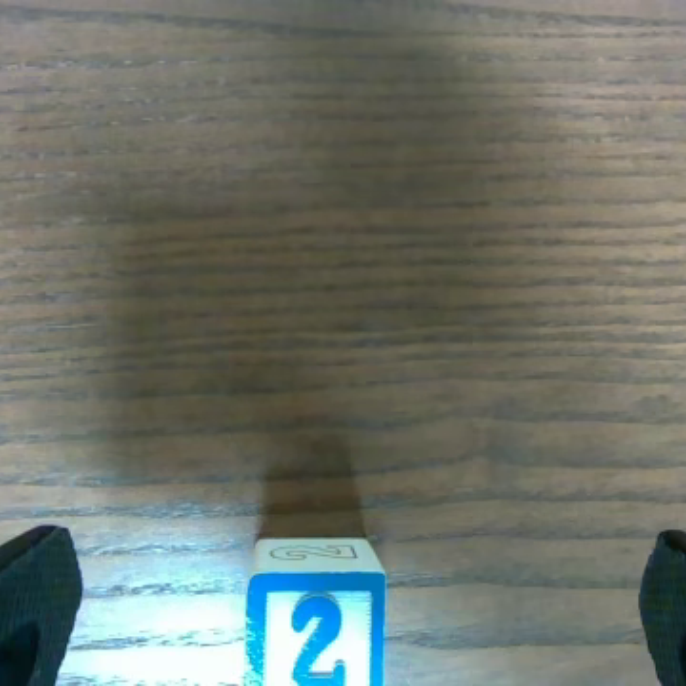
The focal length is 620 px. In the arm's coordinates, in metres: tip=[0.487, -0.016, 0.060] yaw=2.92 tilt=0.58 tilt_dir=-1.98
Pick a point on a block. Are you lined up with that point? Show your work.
Block: at (315, 608)
Going straight down, the gripper lands at: (318, 500)
Gap right in the picture ≈ -0.002 m
Gap up in the picture ≈ -0.018 m
Picture right, in the arm's axes = (cos(yaw), sin(yaw)) = (cos(2.92), sin(2.92)) = (-0.976, 0.220)
Picture up, in the arm's axes = (-sin(yaw), cos(yaw)) = (-0.220, -0.976)
Move = gap right × picture right + gap up × picture up = -0.002 × (-0.976, 0.220) + (-0.018) × (-0.220, -0.976) = (0.006, 0.017) m
Target = tip + move = (0.487, -0.016) + (0.006, 0.017) = (0.493, 0.001) m
Length of the move = √(0.006² + 0.017²) = 0.018 m
Lined up (within 0.02 m)? 0.018 < 0.02, so yes
